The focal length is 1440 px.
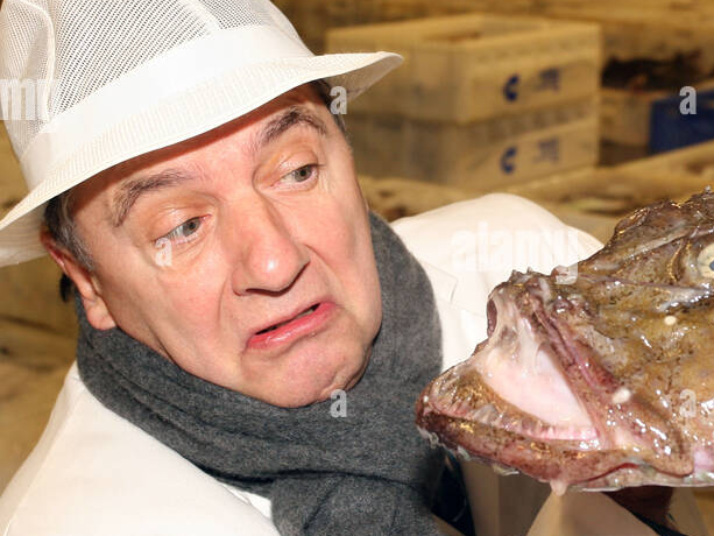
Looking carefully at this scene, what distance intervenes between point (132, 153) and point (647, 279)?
0.69m

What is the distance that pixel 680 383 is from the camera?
119 cm

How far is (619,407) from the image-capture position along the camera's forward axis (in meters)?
1.18

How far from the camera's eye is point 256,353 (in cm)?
186

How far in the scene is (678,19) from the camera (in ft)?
33.7

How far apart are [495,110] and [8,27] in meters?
5.00

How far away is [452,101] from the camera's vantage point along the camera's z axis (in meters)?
6.59

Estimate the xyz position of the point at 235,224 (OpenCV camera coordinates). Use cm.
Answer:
(-15, -5, 178)

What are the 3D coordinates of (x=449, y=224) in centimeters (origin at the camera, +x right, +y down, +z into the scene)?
(17, -8, 259)

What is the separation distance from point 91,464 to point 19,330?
2.99 m

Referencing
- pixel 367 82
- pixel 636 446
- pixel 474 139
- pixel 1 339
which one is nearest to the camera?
pixel 636 446

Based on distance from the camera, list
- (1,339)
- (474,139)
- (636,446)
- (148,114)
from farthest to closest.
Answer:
(474,139)
(1,339)
(148,114)
(636,446)

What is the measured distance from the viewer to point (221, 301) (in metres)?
1.83

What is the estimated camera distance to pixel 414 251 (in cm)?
258

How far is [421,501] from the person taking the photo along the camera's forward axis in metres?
2.05

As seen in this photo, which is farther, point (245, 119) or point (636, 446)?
point (245, 119)

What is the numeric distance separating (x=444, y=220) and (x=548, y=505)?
104 centimetres

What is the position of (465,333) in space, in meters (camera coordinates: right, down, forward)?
(0.18, 0.11, 2.36)

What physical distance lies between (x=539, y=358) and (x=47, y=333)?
379 cm

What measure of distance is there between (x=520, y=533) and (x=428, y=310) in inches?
14.8

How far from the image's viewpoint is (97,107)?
179 cm

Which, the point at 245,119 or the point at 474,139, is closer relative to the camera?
the point at 245,119

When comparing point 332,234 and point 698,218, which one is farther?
point 332,234
